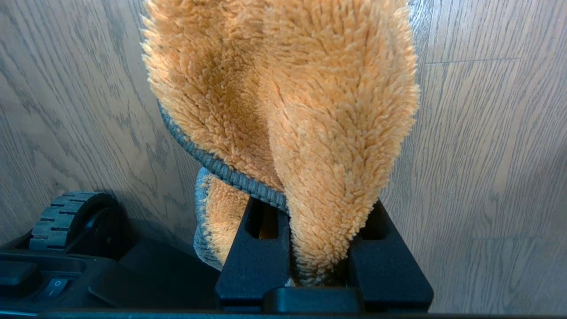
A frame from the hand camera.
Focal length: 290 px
**Question:** Could you estimate how far the surface at (124, 146) is from the camera? Round it.
**Answer:** 46 centimeters

**Question:** I'm wondering how far the surface at (488, 222) is from the surface at (56, 274). Round it.
**Answer:** 65 centimeters

**Question:** Which one is more distant from the lens: the surface at (88, 41) or the surface at (488, 222)?
**Answer:** the surface at (488, 222)

**Question:** Depth-wise, which is further back, the surface at (145, 127) or the surface at (56, 274)?
**Answer:** the surface at (145, 127)

**Question:** What's the 3D distance the surface at (145, 127) to the surface at (124, 146)? Round it.
**Answer:** 5 centimeters

**Question:** Camera distance of the surface at (45, 13)? Round it.
**Answer:** 38 centimeters

**Question:** Say the depth of the surface at (52, 119). Round it.
**Answer:** 44 centimeters

**Question:** What's the distance between the surface at (88, 41) and the surface at (45, 13)? Round it.
**Answer:** 6 centimeters

